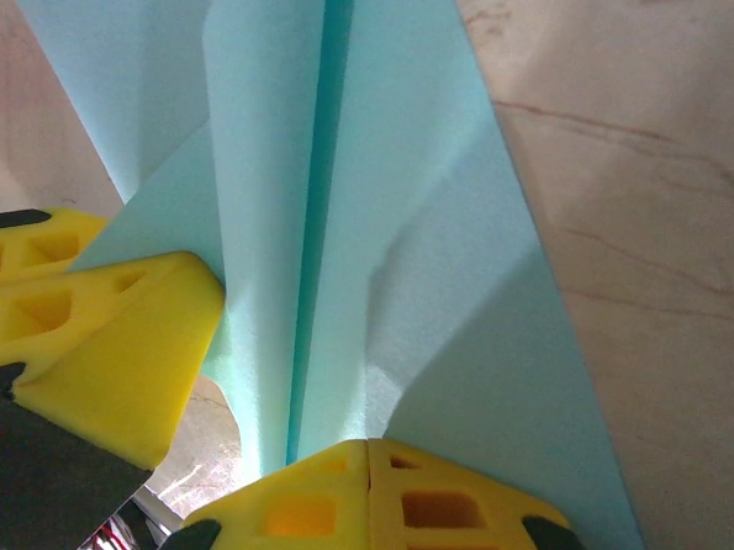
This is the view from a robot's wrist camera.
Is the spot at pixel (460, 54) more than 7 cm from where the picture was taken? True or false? False
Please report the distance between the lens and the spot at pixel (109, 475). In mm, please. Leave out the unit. 87
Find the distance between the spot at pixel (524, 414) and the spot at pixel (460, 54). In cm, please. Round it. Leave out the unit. 5
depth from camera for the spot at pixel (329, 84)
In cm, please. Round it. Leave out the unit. 6
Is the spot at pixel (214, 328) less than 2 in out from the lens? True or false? False
